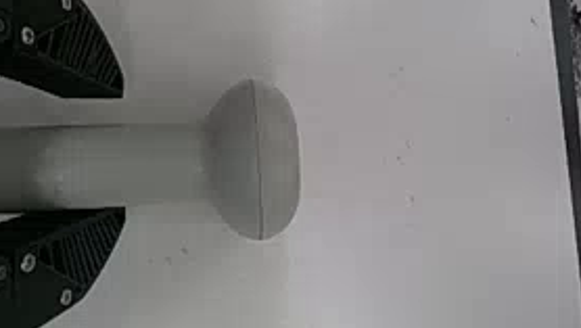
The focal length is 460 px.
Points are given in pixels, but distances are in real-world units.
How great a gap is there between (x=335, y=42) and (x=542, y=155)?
243mm

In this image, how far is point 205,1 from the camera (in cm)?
23.3

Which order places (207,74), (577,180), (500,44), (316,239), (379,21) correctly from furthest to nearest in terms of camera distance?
(577,180)
(500,44)
(379,21)
(316,239)
(207,74)

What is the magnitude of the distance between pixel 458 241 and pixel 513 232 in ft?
0.232

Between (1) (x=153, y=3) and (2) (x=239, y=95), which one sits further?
(1) (x=153, y=3)

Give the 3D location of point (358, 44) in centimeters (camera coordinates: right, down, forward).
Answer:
(4.3, -7.7, 29.3)

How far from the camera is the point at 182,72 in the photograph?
0.735 ft

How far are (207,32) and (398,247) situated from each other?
18.3 centimetres

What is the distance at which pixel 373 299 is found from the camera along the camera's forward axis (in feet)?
0.952

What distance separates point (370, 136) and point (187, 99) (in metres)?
0.126

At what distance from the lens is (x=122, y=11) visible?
0.681ft

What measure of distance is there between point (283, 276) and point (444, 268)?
13.7 centimetres

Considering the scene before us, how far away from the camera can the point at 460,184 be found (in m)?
0.345

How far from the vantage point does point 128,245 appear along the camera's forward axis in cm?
20.5

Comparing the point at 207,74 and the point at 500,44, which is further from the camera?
the point at 500,44

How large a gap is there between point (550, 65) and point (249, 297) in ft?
1.179

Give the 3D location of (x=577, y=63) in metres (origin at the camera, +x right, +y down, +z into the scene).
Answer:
(1.280, -0.450, 2.054)

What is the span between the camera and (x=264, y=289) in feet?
0.807

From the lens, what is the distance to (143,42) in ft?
0.700

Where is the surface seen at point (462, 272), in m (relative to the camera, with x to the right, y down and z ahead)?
(0.126, 0.080, 0.341)

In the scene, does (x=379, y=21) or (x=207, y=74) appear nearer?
(x=207, y=74)

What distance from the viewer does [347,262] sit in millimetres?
280

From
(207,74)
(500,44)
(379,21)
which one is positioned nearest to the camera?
(207,74)
